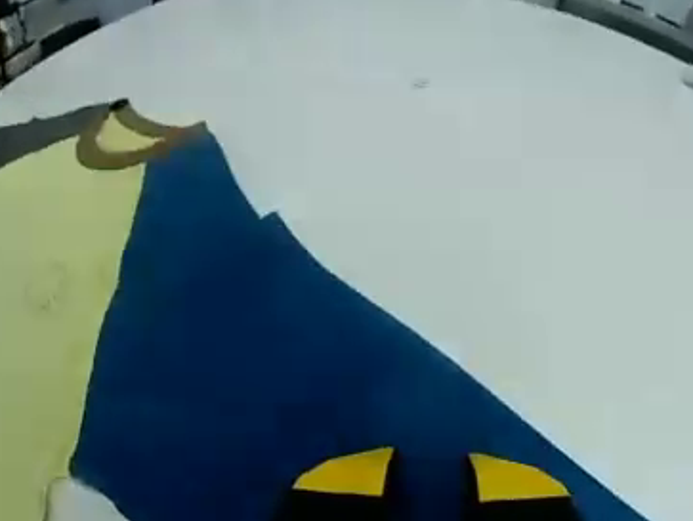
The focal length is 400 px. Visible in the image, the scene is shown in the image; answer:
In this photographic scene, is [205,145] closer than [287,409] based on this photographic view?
No

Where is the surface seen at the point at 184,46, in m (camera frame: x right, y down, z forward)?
(-0.209, -0.256, 0.416)

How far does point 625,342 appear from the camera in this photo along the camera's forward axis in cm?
14.6

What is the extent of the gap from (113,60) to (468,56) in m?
0.45

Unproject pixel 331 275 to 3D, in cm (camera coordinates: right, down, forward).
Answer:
(-0.7, 0.7, 17.5)

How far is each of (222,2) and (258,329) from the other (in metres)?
0.67

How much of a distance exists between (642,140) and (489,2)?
47.2 centimetres

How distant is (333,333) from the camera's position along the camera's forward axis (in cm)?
15.6

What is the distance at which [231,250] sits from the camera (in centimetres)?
18.6

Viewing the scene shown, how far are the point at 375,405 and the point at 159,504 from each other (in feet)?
0.29

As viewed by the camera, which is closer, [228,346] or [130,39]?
[228,346]

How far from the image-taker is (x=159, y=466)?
0.390 feet

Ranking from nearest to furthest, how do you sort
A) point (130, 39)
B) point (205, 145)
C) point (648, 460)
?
point (648, 460) → point (205, 145) → point (130, 39)

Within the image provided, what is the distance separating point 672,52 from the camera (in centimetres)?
140.0

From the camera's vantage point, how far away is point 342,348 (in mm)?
152

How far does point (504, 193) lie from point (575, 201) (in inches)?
1.81

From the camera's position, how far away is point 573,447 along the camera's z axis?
0.391ft

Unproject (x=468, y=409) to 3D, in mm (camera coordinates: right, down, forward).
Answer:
(42, 54, 133)

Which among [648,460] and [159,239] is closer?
[648,460]

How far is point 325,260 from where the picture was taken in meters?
0.18

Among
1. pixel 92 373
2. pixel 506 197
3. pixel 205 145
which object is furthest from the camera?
pixel 205 145

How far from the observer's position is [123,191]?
0.22 metres

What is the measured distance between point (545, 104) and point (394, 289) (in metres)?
0.24
